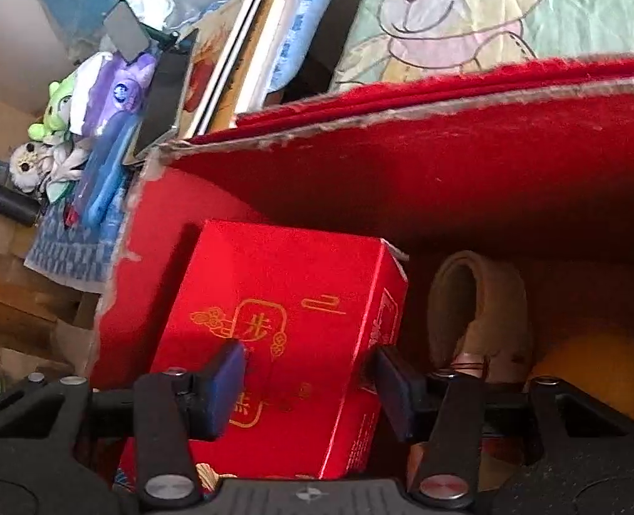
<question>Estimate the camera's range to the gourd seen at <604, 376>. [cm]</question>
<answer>12.9</answer>
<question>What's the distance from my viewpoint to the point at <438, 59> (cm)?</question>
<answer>28.9</answer>
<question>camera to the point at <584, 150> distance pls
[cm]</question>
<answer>11.1</answer>
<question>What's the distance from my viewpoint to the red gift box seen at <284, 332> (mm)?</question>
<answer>146</answer>
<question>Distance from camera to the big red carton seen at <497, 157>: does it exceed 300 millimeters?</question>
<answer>No</answer>
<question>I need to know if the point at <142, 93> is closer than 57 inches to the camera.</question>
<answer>Yes</answer>
